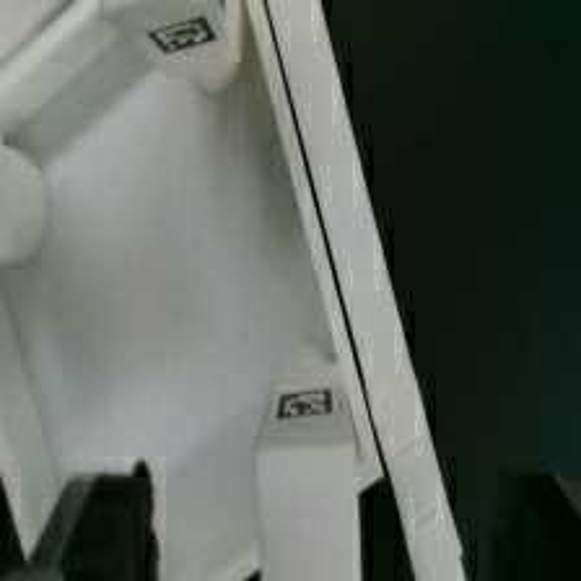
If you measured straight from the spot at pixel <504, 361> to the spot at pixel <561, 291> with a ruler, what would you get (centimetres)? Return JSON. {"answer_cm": 3.3}
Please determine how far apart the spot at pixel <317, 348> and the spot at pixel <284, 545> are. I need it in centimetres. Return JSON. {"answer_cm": 8.6}
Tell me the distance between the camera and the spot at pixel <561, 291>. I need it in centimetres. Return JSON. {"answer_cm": 20.3}
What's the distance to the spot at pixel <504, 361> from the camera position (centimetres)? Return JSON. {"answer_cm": 20.7}
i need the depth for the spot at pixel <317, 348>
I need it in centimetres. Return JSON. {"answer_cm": 20.6}
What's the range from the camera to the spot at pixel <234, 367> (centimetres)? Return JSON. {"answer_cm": 21.3}
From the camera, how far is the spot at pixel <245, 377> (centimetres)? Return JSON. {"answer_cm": 21.3}
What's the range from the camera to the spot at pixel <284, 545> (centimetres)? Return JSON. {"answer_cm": 12.6}
